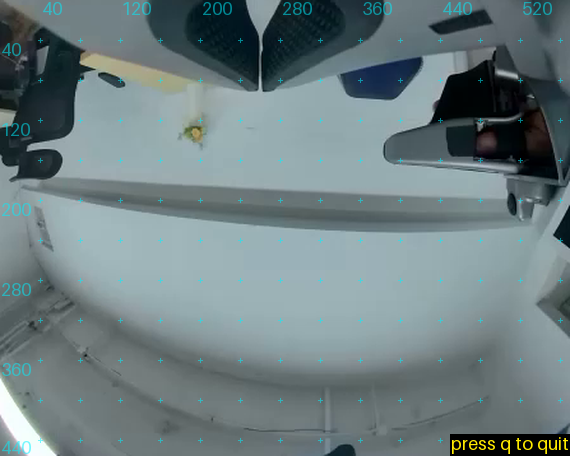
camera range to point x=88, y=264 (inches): 55.3
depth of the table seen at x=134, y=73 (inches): 21.0
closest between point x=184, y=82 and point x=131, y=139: point x=184, y=82
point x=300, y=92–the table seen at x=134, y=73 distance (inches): 33.6
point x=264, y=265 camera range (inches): 44.0
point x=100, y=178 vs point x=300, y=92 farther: point x=100, y=178
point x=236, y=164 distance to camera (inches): 41.6
